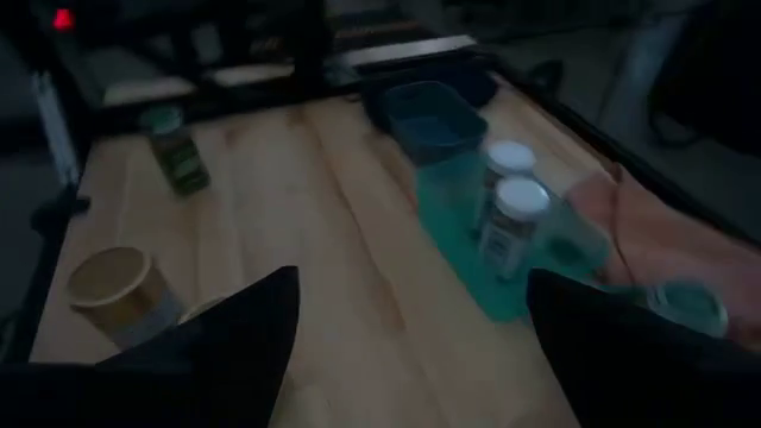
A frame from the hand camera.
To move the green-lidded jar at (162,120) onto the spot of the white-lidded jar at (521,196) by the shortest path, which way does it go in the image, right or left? Right
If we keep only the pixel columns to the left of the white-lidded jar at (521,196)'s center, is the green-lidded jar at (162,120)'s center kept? Yes
